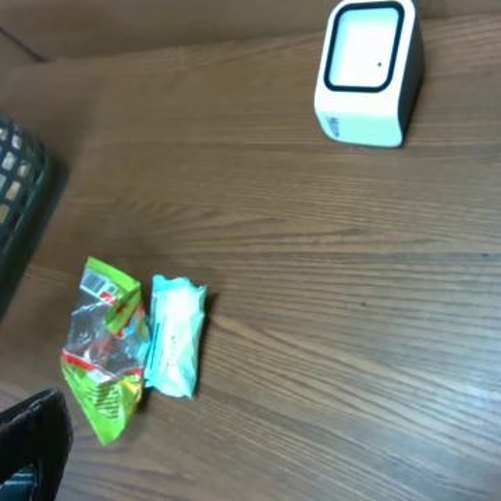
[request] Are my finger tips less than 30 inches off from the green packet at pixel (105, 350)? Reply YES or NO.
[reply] YES
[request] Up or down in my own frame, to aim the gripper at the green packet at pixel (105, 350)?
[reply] down
